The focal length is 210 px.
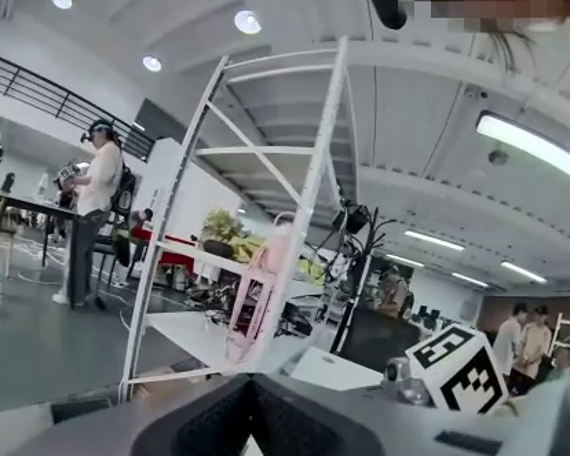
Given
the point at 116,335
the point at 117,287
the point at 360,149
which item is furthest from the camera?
the point at 360,149

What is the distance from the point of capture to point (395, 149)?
261.2cm

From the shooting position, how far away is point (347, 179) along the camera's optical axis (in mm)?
1655

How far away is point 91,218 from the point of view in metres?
1.12

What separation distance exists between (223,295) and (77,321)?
1.05 meters

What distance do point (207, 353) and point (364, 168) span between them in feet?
10.78

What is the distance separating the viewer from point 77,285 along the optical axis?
3.436ft

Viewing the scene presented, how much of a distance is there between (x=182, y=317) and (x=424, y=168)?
3.32 metres

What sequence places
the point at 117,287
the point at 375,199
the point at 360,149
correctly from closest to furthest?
1. the point at 117,287
2. the point at 360,149
3. the point at 375,199

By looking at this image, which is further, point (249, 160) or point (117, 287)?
point (117, 287)

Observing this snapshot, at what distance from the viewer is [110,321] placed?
1073 mm

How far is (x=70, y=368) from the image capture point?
1.617 feet

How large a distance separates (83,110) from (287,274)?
22.239ft

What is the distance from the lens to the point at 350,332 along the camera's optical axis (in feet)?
4.19

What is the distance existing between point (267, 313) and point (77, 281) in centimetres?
158.7

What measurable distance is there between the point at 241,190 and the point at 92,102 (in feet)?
20.20

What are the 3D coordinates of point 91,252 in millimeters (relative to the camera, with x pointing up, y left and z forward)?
(-127, 1526, 1225)

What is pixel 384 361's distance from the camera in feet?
3.71

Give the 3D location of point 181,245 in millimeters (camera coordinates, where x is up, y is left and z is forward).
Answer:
(-57, 387, 716)

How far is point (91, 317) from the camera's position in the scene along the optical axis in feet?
3.28

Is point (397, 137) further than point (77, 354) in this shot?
Yes

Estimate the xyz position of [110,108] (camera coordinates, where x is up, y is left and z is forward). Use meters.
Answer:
(3.631, 4.522, 4.344)
